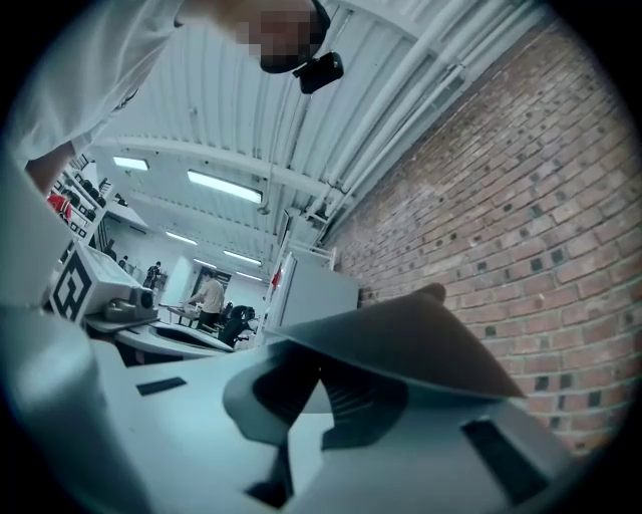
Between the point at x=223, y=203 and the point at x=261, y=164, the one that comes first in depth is the point at x=261, y=164.
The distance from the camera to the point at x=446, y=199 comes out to 0.6 m.
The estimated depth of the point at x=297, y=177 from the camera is 1.8 m.
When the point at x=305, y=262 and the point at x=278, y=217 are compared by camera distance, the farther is the point at x=278, y=217.
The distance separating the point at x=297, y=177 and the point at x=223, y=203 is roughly 1.9 m.
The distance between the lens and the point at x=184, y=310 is 2.1 m.
